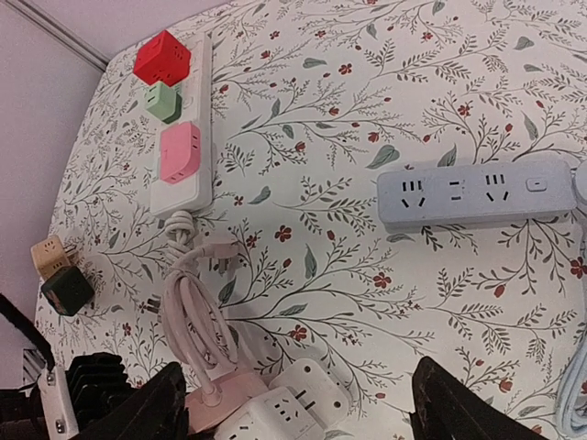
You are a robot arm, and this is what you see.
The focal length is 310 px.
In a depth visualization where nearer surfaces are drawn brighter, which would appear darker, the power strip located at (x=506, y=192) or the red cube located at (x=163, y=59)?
the red cube
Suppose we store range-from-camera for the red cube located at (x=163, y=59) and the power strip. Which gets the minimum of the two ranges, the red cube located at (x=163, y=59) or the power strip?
the power strip
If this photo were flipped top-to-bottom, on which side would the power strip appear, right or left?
right
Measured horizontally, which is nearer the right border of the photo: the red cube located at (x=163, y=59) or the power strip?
the power strip
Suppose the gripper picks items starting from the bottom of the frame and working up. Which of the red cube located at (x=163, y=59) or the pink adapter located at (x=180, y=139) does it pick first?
the pink adapter
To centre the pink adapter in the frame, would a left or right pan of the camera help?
left
